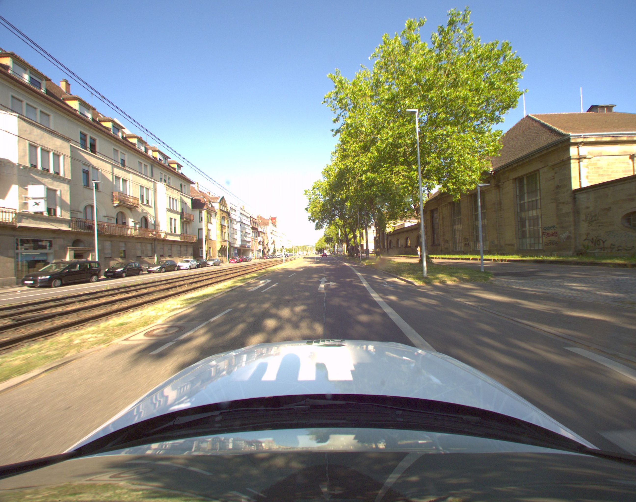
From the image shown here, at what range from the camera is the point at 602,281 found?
8.48 meters

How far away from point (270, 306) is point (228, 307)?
3.97 ft

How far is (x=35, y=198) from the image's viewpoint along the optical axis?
18.3 m

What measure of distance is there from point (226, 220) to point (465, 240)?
2035 inches

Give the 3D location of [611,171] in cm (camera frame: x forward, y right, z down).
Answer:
(1622, 1968, -522)

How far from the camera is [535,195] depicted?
19.1 m

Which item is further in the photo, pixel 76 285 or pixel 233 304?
pixel 76 285

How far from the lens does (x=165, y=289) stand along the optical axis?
12.7 m

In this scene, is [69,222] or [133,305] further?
[69,222]

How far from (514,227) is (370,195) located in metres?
15.1

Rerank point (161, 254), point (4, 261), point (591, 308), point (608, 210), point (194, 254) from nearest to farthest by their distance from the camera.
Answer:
point (591, 308) < point (608, 210) < point (4, 261) < point (161, 254) < point (194, 254)

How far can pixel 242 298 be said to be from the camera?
854cm

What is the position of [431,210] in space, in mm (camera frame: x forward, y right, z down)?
(35979, 16512, -5823)

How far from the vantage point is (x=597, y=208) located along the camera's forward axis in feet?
48.7

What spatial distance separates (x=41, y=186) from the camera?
63.7 ft

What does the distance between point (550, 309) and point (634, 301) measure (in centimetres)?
207

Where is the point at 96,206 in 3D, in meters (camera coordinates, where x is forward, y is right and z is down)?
(25.12, -23.90, -4.48)

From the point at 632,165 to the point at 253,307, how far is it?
85.6ft

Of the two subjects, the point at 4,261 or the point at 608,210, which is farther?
the point at 4,261

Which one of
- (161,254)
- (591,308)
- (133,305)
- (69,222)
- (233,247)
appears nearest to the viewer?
(591,308)

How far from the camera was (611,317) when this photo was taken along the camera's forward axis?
4940mm

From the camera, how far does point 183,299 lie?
857 cm

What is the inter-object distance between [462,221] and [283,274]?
22.2 meters
